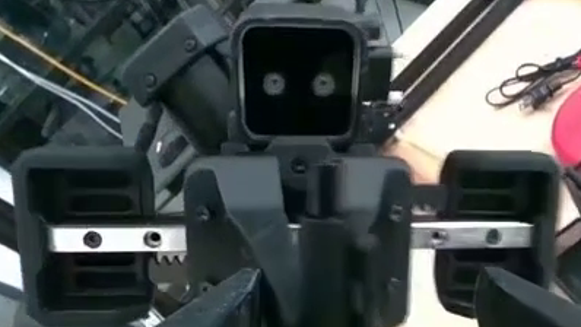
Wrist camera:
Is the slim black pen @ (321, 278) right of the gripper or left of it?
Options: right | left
left
